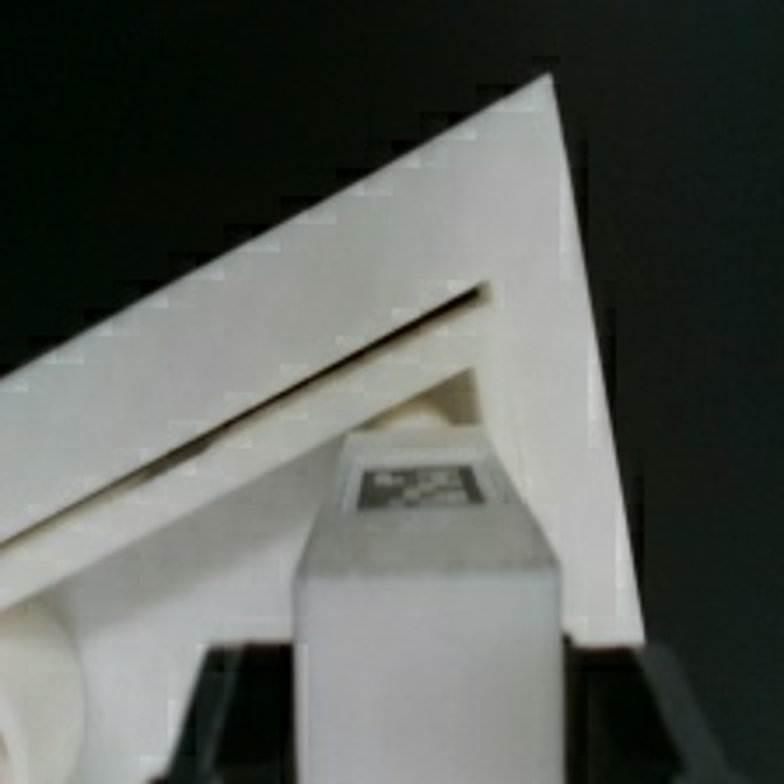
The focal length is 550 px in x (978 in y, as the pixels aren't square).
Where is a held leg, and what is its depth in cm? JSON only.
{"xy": [428, 579], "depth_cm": 6.2}
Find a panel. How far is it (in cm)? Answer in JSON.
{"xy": [316, 351], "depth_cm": 12.2}
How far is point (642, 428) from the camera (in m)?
0.15
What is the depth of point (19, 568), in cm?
12.6
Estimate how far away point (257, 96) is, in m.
0.15
